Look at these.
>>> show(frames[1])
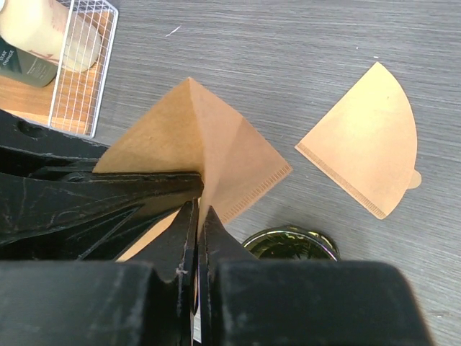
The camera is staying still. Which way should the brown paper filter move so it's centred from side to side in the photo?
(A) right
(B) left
(B)

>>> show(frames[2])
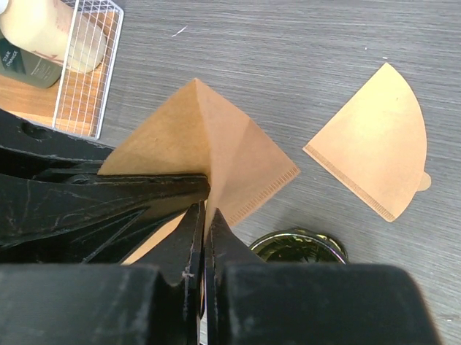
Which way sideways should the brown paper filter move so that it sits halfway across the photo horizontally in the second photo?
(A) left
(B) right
(A)

